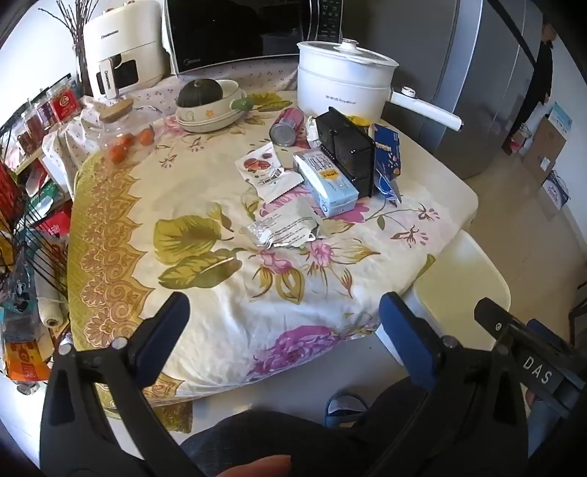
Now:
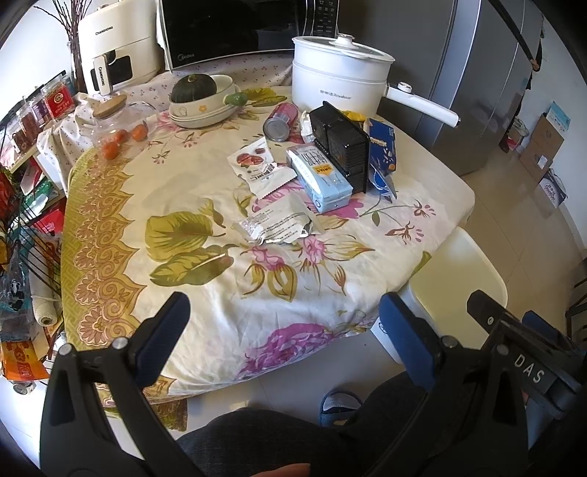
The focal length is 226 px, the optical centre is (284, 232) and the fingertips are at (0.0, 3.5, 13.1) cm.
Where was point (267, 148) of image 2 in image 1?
[274, 153]
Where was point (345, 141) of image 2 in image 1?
[350, 146]
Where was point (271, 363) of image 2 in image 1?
[278, 364]
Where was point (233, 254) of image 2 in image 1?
[241, 257]
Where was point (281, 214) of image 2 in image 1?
[289, 218]
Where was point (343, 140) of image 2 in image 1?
[349, 146]
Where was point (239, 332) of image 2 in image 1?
[247, 334]
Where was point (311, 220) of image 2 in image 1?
[318, 224]
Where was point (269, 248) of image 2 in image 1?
[277, 252]
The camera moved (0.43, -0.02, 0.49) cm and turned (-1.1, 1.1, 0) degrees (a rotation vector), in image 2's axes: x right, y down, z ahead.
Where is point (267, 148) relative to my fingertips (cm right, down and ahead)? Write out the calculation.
Same point in image 1: (274, 153)
Lens distortion: small
Without the rotation = (274, 153) rotated by (1.1, -1.1, 0) degrees = (270, 148)
Parallax in x = 270 - 267 = 3 px, too small to triangulate
Depth by eye ~ 32.5 cm
Right of the camera ~ -2.6 cm
Down from the camera ~ -12.8 cm
Offset = (right, down, depth) - fingertips = (-2.6, -12.8, 32.5) - (0.0, 3.5, 13.1) = (-2.6, -16.3, 19.4) cm
If I closed now, would that point be between the fingertips? no
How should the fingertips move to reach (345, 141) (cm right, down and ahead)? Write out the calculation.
Same point in image 1: (350, 146)
Lens distortion: small
Without the rotation = (350, 146) rotated by (1.1, -1.1, 0) degrees = (346, 141)
Parallax in x = 346 - 345 = 1 px, too small to triangulate
Depth by eye ~ 24.9 cm
Right of the camera ~ 7.3 cm
Down from the camera ~ -11.0 cm
Offset = (right, down, depth) - fingertips = (7.3, -11.0, 24.9) - (0.0, 3.5, 13.1) = (7.3, -14.5, 11.8) cm
If I closed now, would that point be between the fingertips? no
